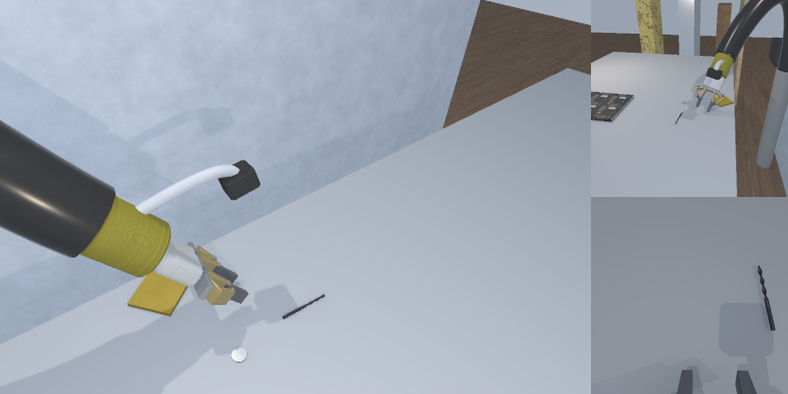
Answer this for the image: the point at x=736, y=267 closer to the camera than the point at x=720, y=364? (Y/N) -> N
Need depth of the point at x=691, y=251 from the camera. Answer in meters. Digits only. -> 0.154
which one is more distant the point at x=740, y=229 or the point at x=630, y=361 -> point at x=740, y=229
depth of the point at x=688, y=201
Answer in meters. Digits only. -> 0.168
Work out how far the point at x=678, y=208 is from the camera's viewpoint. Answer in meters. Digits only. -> 0.164
